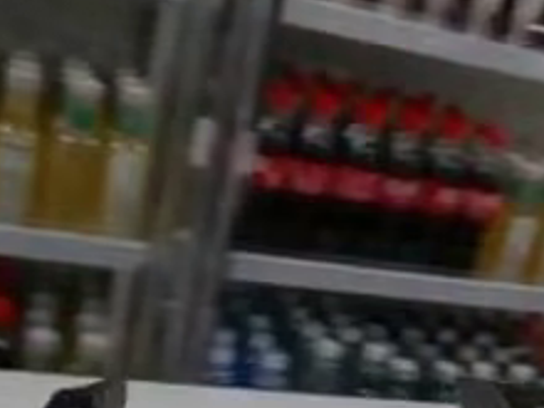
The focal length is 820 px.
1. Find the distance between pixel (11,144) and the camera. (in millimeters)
It's roughly 1011 millimeters from the lens.
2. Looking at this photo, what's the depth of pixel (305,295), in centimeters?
Its depth is about 142.0 centimeters.
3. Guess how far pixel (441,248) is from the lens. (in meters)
Close to 1.254 meters.
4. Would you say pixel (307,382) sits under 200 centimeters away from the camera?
Yes
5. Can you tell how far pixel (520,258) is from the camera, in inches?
Somewhere near 51.0 inches.
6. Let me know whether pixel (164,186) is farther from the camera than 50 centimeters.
Yes
